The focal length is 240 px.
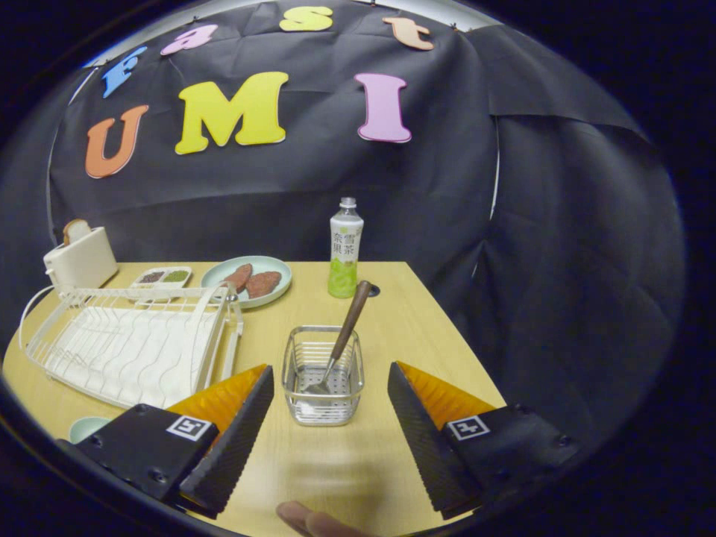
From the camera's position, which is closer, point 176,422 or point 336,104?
point 176,422

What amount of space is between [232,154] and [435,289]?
81.4 centimetres

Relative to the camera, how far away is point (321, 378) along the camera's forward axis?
27.3 centimetres

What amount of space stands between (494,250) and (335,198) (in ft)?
1.82

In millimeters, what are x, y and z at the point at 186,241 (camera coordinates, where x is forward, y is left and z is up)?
(592, 516, 101)

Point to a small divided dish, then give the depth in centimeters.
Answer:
[164,277], 46.5 centimeters

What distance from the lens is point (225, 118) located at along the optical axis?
45.8 cm

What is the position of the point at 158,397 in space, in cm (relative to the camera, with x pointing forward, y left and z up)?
(17.1, 24.1, -18.5)

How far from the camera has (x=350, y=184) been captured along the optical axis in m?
0.64

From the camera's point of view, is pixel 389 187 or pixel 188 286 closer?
pixel 188 286

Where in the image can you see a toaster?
(82, 259)

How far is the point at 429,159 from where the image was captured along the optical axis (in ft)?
2.09

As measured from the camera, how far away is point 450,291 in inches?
32.80

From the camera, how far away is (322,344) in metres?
0.31

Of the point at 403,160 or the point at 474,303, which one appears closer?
the point at 403,160

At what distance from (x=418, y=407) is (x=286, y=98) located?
2.489 ft

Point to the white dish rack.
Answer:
(133,343)

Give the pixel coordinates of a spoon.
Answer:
[344, 334]

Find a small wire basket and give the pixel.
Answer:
(324, 406)

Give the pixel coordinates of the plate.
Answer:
[85,427]

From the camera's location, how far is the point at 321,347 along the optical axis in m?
0.31

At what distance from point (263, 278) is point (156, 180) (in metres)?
0.52

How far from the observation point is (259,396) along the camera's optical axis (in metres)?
0.10
